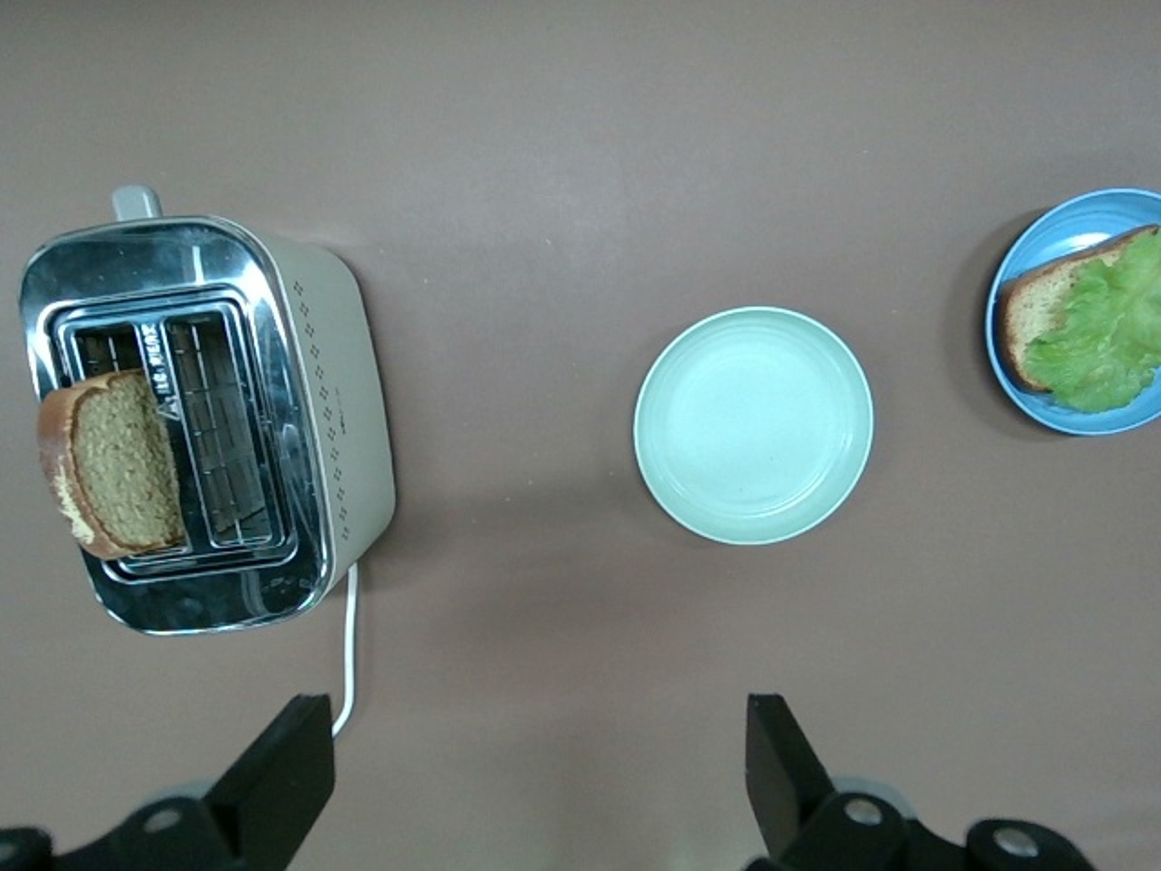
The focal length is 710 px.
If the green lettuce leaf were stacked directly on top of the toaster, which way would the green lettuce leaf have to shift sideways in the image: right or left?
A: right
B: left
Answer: B: left
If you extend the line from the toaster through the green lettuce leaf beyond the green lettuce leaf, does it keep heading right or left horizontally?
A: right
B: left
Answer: A: right
